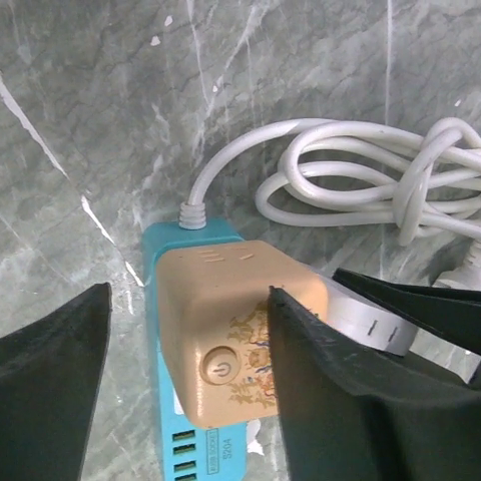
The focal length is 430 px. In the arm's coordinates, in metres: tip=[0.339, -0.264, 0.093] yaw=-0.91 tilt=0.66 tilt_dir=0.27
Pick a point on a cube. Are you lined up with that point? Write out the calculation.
Cube: pixel (236, 321)
Spot straight below the gripper: (185, 290)
Error right in the picture ≈ 0.015 m
Error up in the picture ≈ -0.009 m
Picture right, in the arm's axes = (cos(yaw), sin(yaw)) = (cos(-0.91), sin(-0.91)) = (0.614, -0.790)
Picture up, in the arm's axes = (-sin(yaw), cos(yaw)) = (0.790, 0.614)
Move = error right * picture right + error up * picture up = 0.015 * (0.614, -0.790) + (-0.009) * (0.790, 0.614) = (0.002, -0.017) m
Goal = tip + move = (0.339, -0.264) + (0.002, -0.017) = (0.341, -0.281) m
Distance to move = sqrt(0.002^2 + (-0.017)^2) = 0.017 m
Lined up (within 0.02 m)? 0.017 < 0.02, so yes
